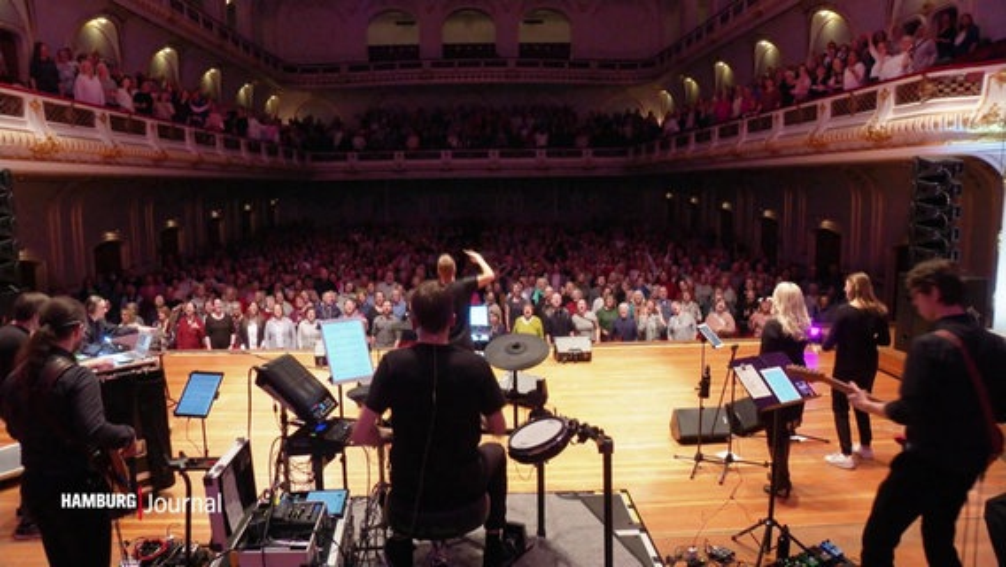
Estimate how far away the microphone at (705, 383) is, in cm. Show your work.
Edges: (706, 365), (702, 399)
Real span across the view ≈ 28.3 cm
Apparent span = √((706 - 702)² + (399 - 365)²) = 34 px
Focal length ≈ 700 px
Depth = focal length × real span / apparent span = 700 × 28.3 / 34 = 582.6 cm
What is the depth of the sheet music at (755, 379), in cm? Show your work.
Edges: (740, 364), (764, 398)
Real span across the view ≈ 26.1 cm
Apparent span = √((764 - 740)² + (398 - 364)²) = 42 px
Depth = focal length × real span / apparent span = 700 × 26.1 / 42 = 435.0 cm
